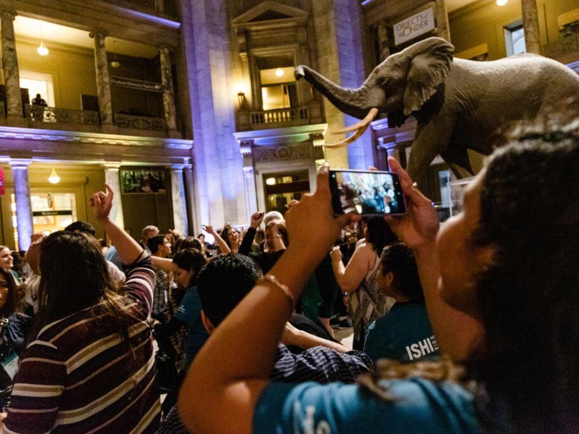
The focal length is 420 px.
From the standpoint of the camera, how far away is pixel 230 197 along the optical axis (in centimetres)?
1713

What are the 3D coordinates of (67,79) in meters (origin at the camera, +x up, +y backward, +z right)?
(6.00, -18.52, -9.66)

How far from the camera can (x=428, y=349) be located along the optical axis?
1.65 metres

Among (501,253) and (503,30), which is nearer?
(501,253)

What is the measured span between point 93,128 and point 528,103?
16260 millimetres

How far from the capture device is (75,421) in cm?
161

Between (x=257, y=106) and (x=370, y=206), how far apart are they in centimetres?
1708

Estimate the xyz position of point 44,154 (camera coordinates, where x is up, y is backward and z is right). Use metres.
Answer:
(2.22, -15.03, -8.62)

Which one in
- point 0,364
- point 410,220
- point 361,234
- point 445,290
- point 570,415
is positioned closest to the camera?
point 570,415

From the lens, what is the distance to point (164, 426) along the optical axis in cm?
140

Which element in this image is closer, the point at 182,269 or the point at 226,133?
the point at 182,269

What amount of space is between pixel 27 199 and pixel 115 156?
335 cm

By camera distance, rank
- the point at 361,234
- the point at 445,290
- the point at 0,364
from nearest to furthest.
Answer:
the point at 445,290
the point at 0,364
the point at 361,234

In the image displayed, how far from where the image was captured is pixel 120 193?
16.8m

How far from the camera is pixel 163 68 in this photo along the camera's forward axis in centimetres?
1800

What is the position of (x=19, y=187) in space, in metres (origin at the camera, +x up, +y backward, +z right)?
(1.00, -14.62, -9.24)

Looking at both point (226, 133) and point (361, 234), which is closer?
point (361, 234)

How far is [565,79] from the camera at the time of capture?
313 centimetres

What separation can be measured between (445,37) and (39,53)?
15566mm

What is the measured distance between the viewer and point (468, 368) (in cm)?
67

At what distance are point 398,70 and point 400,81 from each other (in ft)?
0.29

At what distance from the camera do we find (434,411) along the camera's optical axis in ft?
2.00

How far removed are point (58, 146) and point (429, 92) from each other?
605 inches
